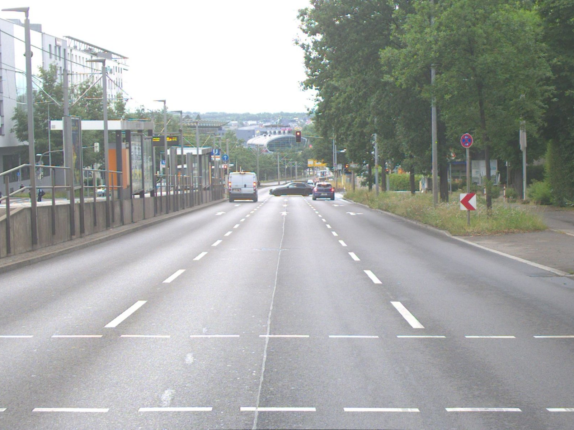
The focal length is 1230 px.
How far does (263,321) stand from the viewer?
14.2 meters

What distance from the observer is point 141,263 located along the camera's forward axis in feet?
78.0

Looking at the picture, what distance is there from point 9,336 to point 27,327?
76 centimetres

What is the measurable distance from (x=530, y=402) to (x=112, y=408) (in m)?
2.97

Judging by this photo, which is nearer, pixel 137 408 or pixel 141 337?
pixel 137 408

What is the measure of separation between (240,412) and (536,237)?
26559mm

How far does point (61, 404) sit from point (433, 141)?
4088 centimetres

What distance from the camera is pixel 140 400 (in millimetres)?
8977

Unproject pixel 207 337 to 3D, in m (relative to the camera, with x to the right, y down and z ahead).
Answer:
(-0.81, 1.23, 12.47)

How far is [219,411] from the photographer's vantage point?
8.39m

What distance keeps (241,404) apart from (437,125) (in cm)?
4140

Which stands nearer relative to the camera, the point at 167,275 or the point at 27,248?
the point at 167,275

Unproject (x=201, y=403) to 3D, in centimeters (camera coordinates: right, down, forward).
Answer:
(-60, 132, 866)

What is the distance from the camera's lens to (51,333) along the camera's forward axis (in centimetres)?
1300

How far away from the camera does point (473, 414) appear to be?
8.34 m

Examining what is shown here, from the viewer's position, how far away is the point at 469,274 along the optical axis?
2129cm

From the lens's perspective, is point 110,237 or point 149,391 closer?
point 149,391

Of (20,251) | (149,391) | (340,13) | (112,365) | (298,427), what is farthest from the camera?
(340,13)

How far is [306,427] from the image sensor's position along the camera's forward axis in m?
7.89

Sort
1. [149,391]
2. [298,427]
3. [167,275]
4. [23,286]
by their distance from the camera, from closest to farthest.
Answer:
[298,427] < [149,391] < [23,286] < [167,275]

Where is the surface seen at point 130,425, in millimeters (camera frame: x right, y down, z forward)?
(-1001, 1341, 7886)

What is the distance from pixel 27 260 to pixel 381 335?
38.2 ft

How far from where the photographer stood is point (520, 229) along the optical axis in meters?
36.9
